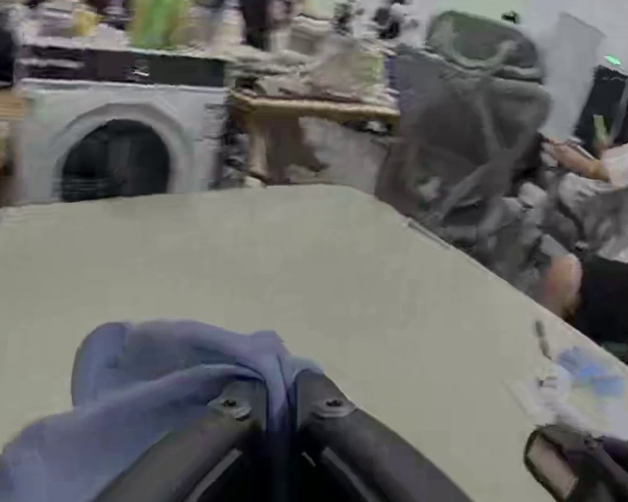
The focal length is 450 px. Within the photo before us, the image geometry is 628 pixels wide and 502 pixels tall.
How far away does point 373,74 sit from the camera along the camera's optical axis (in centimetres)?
166.1

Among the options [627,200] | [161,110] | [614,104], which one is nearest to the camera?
[161,110]

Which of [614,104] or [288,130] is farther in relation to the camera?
[614,104]

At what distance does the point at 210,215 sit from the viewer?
36.98 inches

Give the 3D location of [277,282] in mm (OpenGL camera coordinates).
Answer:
(-63, -56, -777)

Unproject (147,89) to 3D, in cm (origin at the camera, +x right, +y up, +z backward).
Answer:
(-43.6, 41.7, -106.9)

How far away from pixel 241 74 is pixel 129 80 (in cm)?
40.8

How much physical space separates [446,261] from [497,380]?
1.238 ft

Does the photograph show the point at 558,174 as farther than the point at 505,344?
Yes

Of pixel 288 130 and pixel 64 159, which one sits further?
pixel 288 130

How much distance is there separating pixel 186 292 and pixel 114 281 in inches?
4.55

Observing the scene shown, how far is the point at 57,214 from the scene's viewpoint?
0.785 m

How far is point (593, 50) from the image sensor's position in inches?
165.21

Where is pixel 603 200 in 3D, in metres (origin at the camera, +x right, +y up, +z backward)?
(1.340, 0.181, -1.804)

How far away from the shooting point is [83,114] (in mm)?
1009

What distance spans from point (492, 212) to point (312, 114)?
65.0cm

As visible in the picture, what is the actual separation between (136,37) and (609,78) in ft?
19.385

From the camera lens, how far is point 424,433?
1.802ft

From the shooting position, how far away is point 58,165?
41.47 inches

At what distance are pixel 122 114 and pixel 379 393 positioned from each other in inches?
36.80

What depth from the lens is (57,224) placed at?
75.4 centimetres

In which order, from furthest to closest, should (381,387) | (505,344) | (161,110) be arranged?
(161,110)
(505,344)
(381,387)

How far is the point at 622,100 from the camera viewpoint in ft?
15.358
